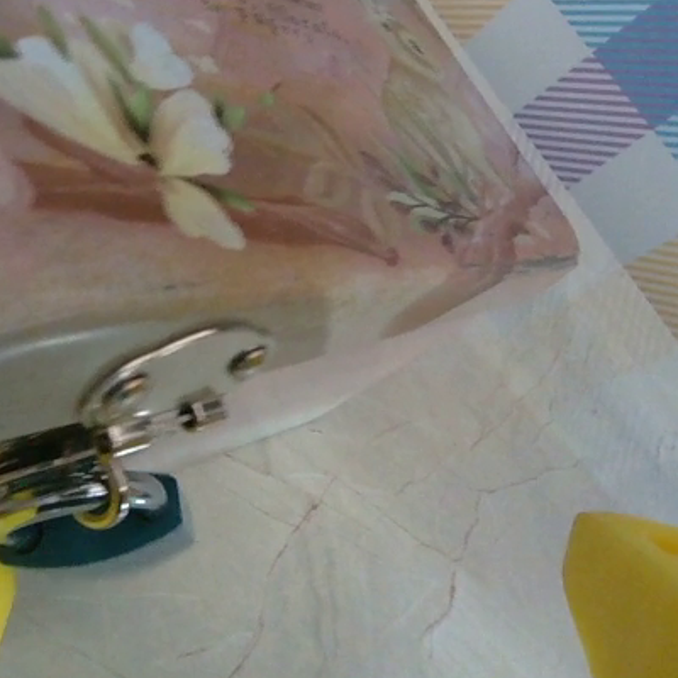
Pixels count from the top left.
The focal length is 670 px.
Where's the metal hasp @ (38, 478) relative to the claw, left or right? left
